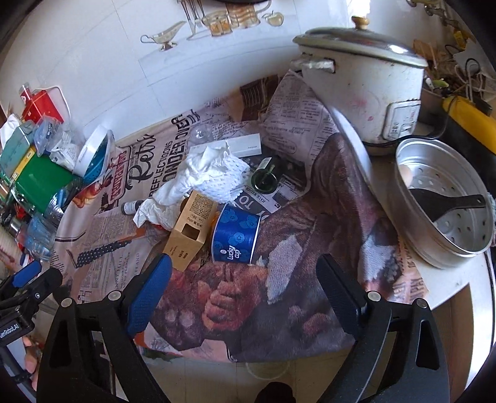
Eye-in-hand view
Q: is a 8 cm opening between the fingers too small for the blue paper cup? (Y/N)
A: N.
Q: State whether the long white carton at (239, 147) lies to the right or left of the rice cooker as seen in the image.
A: Left.
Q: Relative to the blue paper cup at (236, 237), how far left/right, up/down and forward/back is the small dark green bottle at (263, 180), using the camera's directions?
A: Right: 3.7 cm, up: 6.9 cm, forward: 7.0 cm.
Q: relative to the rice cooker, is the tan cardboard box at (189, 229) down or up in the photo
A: Down.
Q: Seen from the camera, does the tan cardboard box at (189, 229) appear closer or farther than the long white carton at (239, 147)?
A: Closer.
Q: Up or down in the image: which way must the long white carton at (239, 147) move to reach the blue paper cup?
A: Down.
